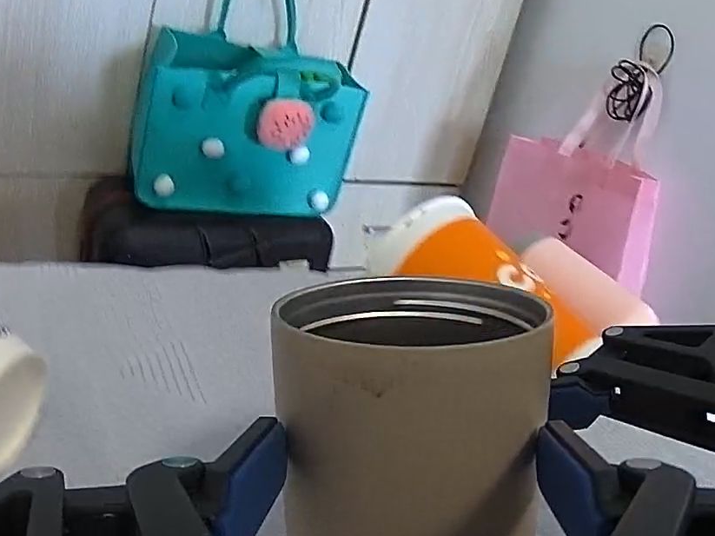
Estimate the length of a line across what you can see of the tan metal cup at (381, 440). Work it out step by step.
True size ≈ 5.4 cm
Edges: (290, 447), (538, 428)
Apparent size = sqrt((538 - 290)^2 + (447 - 428)^2) = 249 px
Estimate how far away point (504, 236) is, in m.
1.136
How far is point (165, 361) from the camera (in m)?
0.298
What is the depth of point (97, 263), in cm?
76.7
